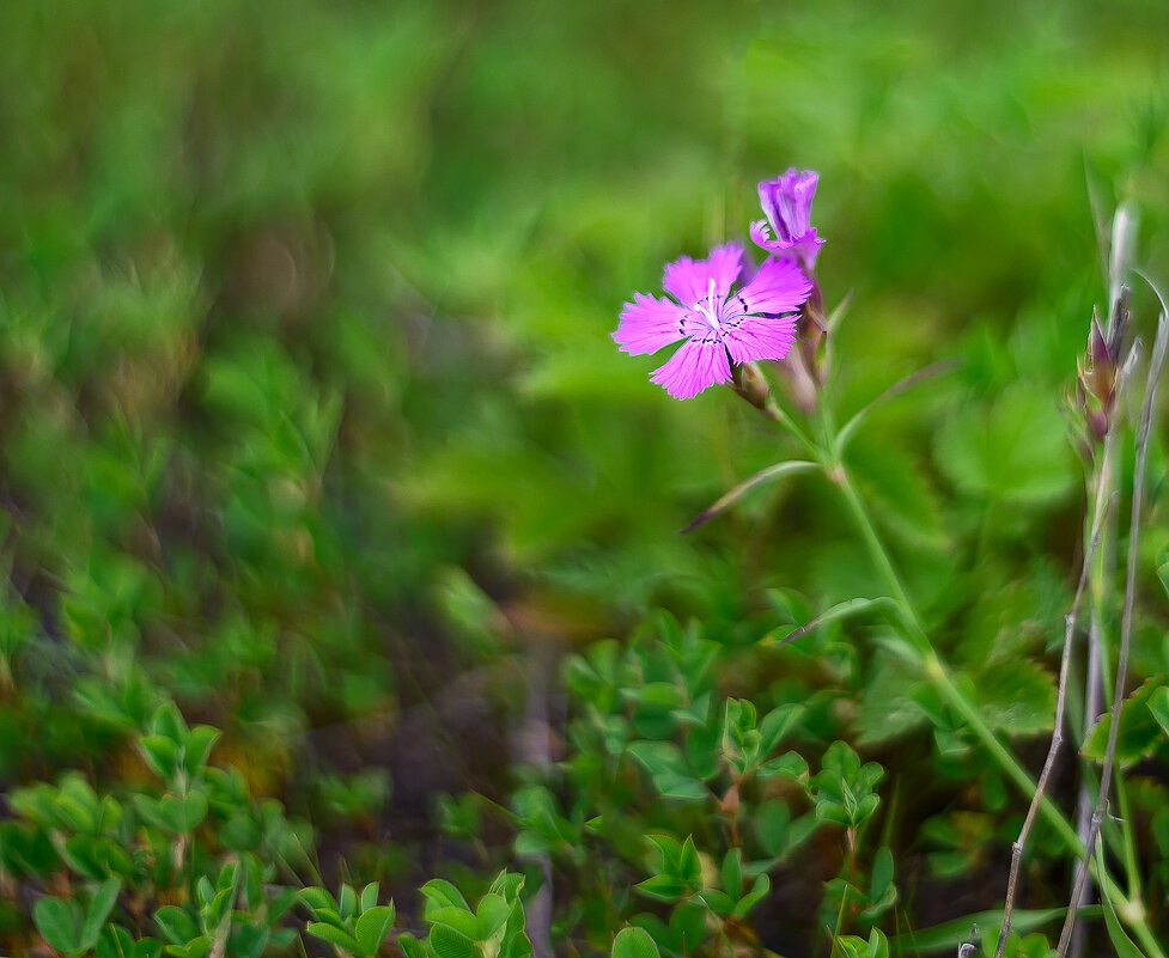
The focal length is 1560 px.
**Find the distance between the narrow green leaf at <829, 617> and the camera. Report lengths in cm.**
20.4 cm.

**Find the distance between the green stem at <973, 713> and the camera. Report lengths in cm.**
21.2 cm.

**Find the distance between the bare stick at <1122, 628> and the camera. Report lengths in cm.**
20.1 cm.

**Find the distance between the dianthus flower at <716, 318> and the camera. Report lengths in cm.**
21.3 cm.

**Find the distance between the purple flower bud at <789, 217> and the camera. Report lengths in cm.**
21.3 cm.

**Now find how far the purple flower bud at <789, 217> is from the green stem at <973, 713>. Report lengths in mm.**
72 mm.

